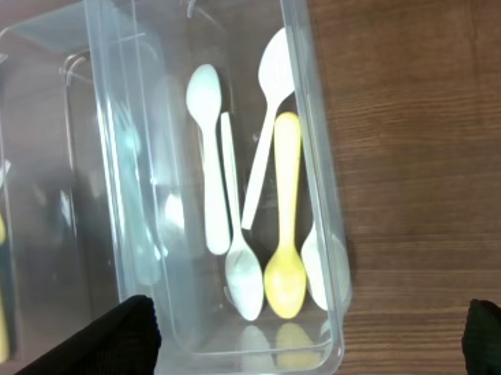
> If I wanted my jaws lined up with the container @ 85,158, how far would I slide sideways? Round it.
Left: 8 inches.
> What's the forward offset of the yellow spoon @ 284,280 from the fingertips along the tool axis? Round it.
8 inches.
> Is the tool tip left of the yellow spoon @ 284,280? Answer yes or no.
No.
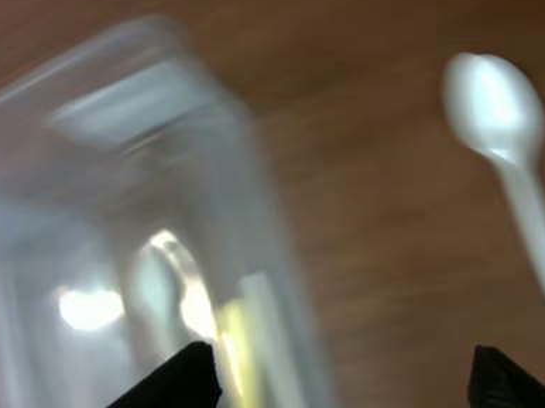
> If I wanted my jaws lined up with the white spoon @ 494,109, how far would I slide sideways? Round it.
Right: 3 inches.
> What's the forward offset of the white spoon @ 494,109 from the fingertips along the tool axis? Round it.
8 inches.
